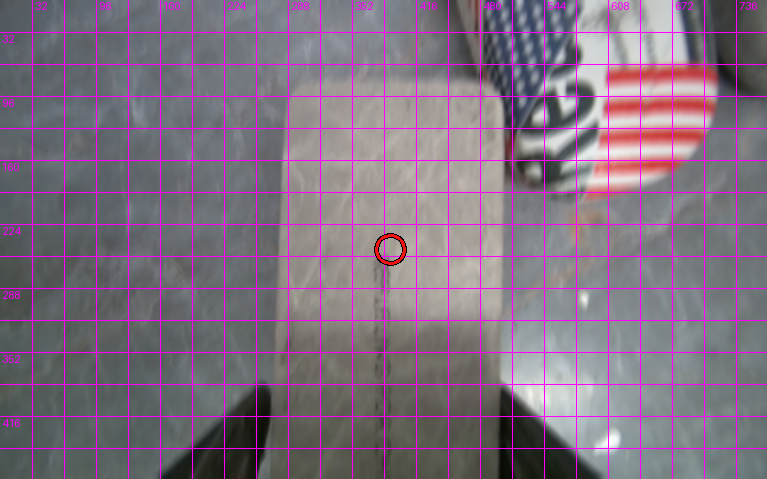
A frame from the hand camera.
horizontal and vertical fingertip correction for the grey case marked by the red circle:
Right 0.3 cm / up 5.1 cm.
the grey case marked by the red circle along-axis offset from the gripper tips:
0.6 cm.
